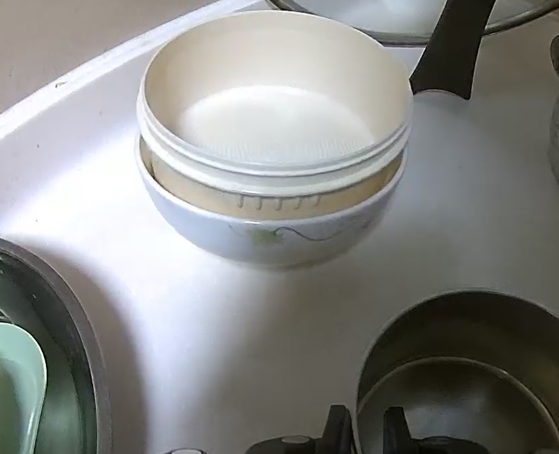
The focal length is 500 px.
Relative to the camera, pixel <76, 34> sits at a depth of 27 cm.
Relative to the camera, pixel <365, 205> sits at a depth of 20 cm.
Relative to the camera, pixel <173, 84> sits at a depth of 24 cm.
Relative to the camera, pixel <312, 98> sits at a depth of 27 cm.
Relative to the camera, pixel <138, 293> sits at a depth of 24 cm.
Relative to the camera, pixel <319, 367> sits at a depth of 22 cm.
